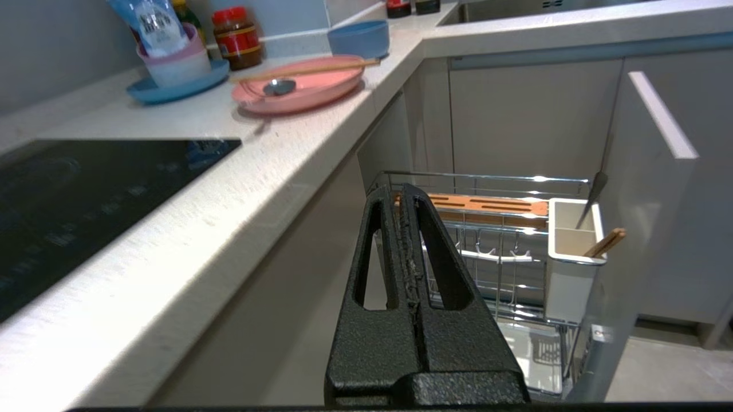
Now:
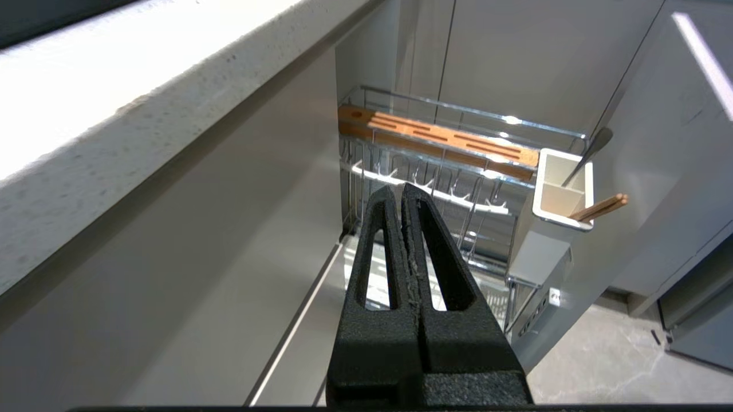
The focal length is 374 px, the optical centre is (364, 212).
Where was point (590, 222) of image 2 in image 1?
[602, 256]
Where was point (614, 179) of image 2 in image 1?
[620, 216]
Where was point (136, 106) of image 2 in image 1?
[240, 230]
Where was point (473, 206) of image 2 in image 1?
[499, 258]
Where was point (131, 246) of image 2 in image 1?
[238, 323]
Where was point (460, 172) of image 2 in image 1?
[481, 231]
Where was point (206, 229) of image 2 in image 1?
[282, 307]
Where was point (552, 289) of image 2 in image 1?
[594, 326]
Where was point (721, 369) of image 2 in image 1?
out of view
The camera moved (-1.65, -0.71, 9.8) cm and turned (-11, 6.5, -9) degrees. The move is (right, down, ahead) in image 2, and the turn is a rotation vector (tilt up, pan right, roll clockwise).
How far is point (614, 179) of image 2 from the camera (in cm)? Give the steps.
In image 1: (620, 216)
Lens distortion: small
Without the rotation = (620, 216) rotated by (11, -6.5, 9) degrees = (565, 181)
Disparity in x = 565 - 614 = -49 px
Pixels from centre = 565 - 364 = 201 px
Depth = (focal length * move right - pixels from centre * move ahead) / disparity = (374 * (-1.65) - 201 * 9.8) / (-49) = (-617.1 - 1969.8) / (-49) = -2586.9 / (-49) = 52.8 cm
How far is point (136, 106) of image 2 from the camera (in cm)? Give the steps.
In image 1: (240, 230)
Lens distortion: small
Without the rotation = (240, 230) rotated by (11, -6.5, 9) degrees = (193, 133)
Disparity in x = 193 - 136 = 57 px
Pixels from centre = 193 - 364 = -171 px
Depth = (focal length * move right - pixels from centre * move ahead) / disparity = (374 * (-1.65) - (-171) * 9.8) / 57 = (-617.1 - (-1675.8)) / 57 = 1058.7 / 57 = 18.6 cm
